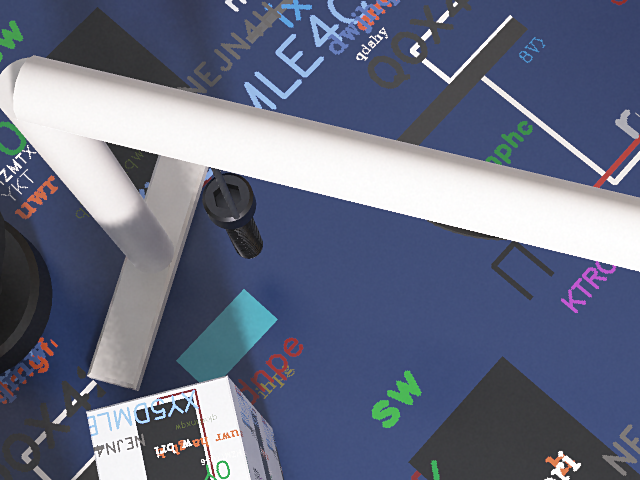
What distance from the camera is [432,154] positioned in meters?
0.437

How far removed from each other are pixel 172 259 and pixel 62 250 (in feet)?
0.234

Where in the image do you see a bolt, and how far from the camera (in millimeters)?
[224,218], 568 millimeters

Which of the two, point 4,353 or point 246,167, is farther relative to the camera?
point 4,353

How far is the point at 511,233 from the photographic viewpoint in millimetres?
434

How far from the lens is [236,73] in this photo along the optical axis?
74.4 centimetres

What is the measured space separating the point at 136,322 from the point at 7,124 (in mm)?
158

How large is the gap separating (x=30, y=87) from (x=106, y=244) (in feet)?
0.900

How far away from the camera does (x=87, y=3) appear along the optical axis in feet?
2.504

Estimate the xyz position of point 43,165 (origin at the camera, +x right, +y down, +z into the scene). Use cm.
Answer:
(-17.1, -4.6, 73.5)

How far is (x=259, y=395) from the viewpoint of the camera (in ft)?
2.258

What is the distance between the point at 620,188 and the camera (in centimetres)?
70.9

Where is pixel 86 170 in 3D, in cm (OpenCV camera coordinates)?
(-10.3, -3.1, 52.6)

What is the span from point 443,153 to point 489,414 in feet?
0.906

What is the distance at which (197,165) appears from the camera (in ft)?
2.350

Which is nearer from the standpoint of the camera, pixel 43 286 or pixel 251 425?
pixel 251 425

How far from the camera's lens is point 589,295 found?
692 millimetres

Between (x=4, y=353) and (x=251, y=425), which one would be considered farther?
(x=4, y=353)
